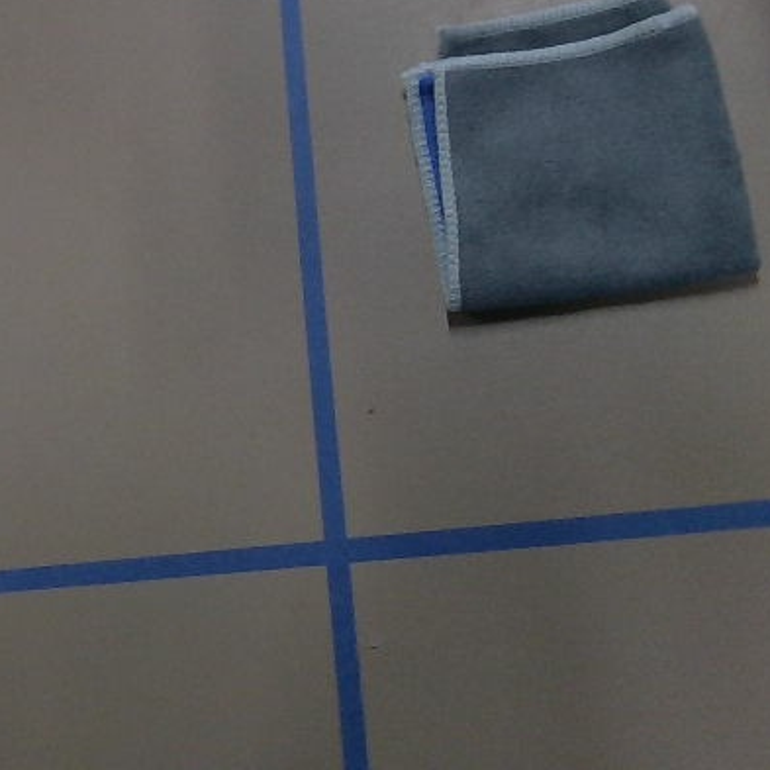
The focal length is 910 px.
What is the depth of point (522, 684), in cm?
35.0
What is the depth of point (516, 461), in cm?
37.2
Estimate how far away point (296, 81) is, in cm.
44.1
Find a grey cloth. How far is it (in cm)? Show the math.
Position in the image: (575, 138)
Endpoints: (426, 189), (729, 126)
Size in pixels = √((729 - 426)² + (189 - 126)²) = 309 px
Physical size ≈ 12.6 cm
Depth = focal length × physical size / size in pixels = 910 × 12.6 / 309 = 37.1 cm
